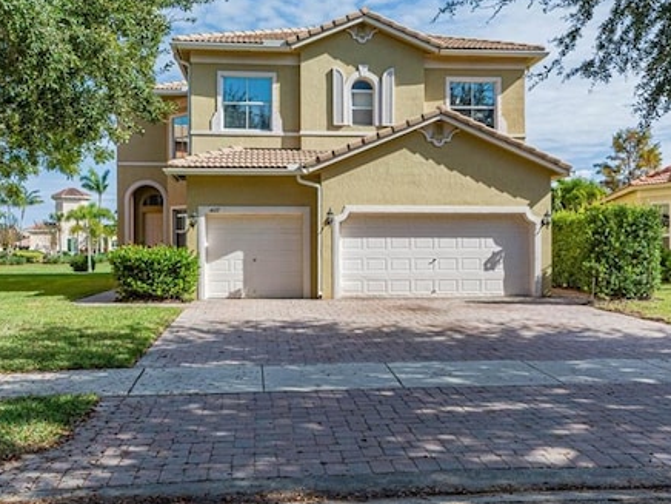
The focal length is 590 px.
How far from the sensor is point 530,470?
4560mm

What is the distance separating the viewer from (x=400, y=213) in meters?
16.2

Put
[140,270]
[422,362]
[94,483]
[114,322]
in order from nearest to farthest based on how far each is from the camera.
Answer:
[94,483] → [422,362] → [114,322] → [140,270]

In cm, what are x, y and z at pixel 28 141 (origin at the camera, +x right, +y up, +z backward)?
(-484, 175, -926)

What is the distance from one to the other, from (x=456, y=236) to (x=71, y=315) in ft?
32.8

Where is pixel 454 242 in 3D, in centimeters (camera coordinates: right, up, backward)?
(333, 27, -1663)

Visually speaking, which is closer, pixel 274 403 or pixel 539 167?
pixel 274 403

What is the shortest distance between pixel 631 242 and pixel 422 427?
11.9 metres

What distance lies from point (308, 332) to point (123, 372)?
384cm

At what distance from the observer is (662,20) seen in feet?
23.5

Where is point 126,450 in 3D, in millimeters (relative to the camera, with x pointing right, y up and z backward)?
(-1731, -1644, -4969)

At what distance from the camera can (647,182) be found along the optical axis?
24.1 meters

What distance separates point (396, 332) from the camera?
1074 centimetres

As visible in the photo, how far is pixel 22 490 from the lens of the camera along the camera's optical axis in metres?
4.21

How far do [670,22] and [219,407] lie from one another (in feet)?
22.4

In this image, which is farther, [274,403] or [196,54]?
[196,54]

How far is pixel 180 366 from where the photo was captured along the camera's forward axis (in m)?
8.06

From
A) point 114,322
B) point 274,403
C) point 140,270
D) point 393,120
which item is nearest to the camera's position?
point 274,403

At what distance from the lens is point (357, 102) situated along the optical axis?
18318 millimetres

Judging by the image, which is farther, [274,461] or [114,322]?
[114,322]

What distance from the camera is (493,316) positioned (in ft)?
41.9

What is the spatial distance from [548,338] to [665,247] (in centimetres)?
1647

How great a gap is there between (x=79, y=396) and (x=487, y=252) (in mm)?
12575
